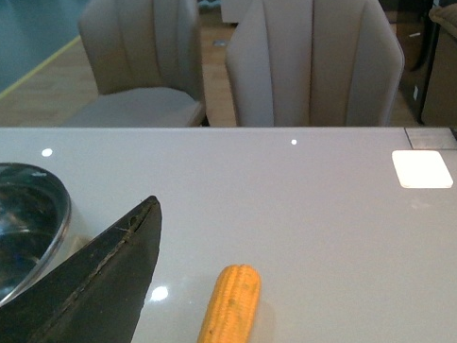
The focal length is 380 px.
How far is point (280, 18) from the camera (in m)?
1.00
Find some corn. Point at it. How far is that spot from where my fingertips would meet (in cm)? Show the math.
Where the fingertips would meet: pixel (314, 212), depth ≈ 10.0 cm
Corn: pixel (229, 306), depth ≈ 38.0 cm
Forward = object depth − fingertip depth = 38.0 − 10.0 = 28.0 cm
Right of the fingertips ≈ -6.3 cm
Down from the fingertips ≈ 15.8 cm
Straight-line distance = √(forward² + right² + down²) = √(28.0² + (-6.3)² + 15.8²) = 32.8 cm
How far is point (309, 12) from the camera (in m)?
1.00
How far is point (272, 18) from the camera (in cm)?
99.6
